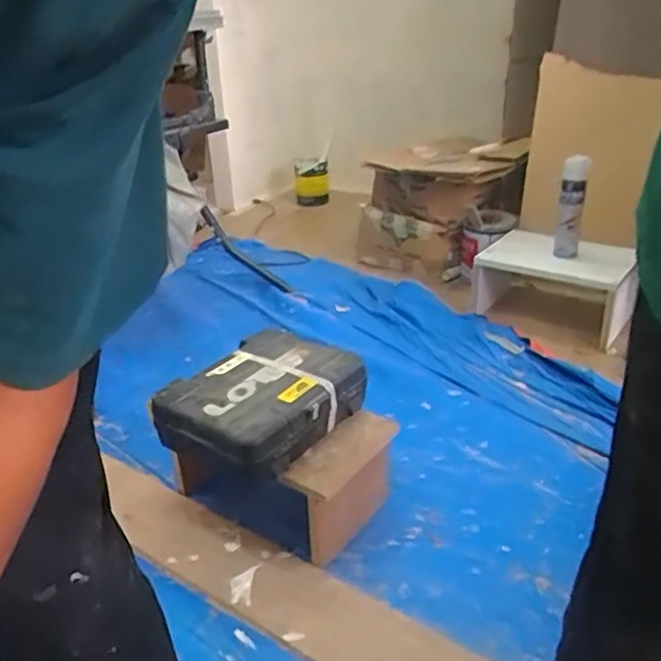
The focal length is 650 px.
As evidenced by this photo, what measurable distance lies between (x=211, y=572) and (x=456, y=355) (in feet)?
2.921

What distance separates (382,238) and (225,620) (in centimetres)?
148.3

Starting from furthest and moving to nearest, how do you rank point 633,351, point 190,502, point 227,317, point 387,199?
point 387,199 > point 227,317 > point 190,502 > point 633,351

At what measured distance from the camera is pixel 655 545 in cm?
50.1

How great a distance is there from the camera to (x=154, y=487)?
126.4 cm

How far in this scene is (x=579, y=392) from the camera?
1501mm

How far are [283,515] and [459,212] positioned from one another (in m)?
1.240

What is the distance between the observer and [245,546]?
3.800 feet

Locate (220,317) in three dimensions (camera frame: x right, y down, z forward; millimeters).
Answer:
(-322, -37, 1910)

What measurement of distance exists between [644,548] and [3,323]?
1.585 feet

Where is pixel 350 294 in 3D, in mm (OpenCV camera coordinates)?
(64, -113, 2052)

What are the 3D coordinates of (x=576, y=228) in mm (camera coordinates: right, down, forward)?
(646, -268, 1711)

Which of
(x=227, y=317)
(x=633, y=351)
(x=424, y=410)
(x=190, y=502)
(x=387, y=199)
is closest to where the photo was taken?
(x=633, y=351)

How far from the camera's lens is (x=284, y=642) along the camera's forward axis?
98.0 cm

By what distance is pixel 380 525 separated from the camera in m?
1.214

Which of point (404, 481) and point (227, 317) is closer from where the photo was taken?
point (404, 481)

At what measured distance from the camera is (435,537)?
3.875ft

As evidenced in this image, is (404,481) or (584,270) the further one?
(584,270)

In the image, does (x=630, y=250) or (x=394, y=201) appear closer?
(x=630, y=250)

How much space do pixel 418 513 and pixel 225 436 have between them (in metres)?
0.448

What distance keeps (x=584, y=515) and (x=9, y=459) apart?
1089mm

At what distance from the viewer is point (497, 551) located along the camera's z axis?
3.747ft

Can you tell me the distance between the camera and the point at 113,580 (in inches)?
21.21
